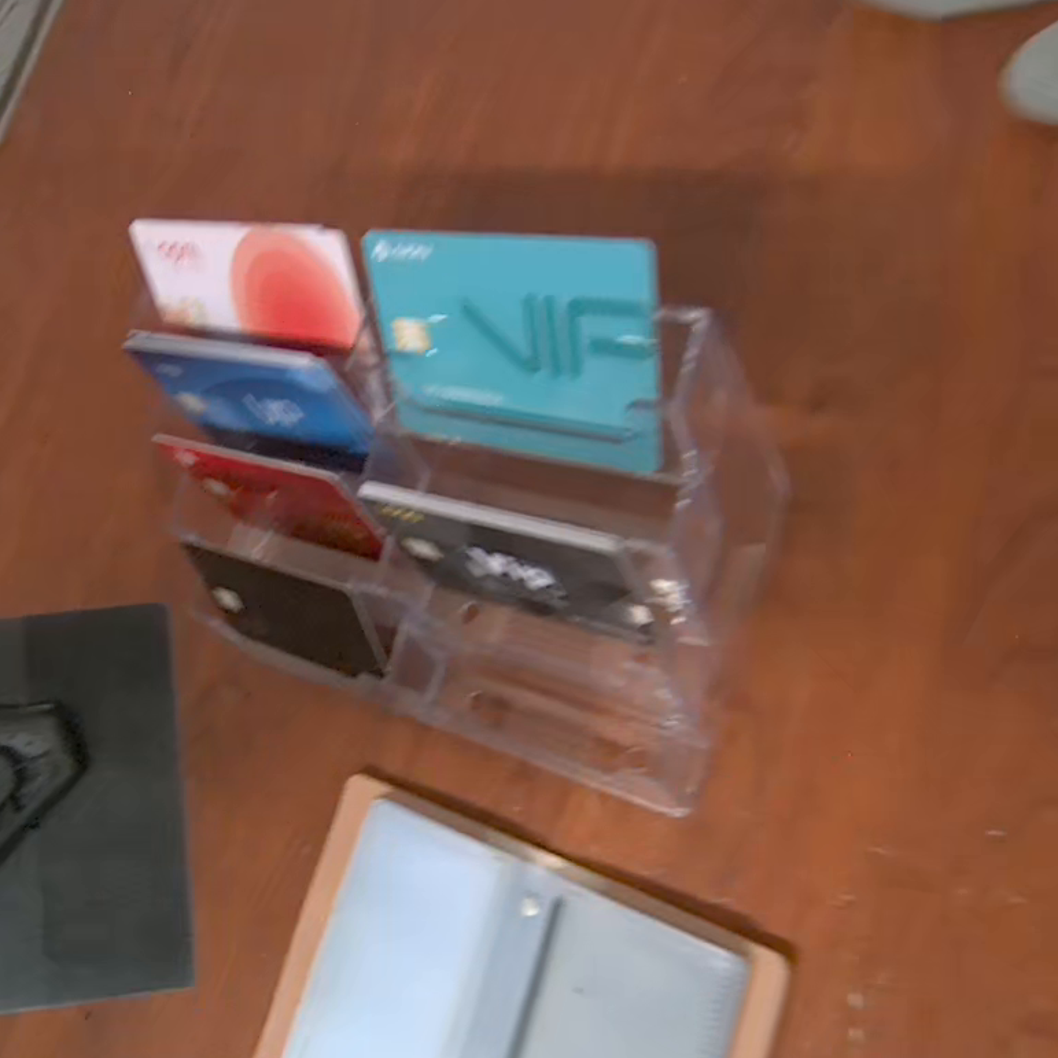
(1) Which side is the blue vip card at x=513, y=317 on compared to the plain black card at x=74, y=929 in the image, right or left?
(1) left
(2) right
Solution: 2
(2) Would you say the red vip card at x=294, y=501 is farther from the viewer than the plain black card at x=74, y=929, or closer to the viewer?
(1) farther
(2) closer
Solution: 1
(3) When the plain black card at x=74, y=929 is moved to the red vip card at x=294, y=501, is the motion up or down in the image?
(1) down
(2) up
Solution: 2
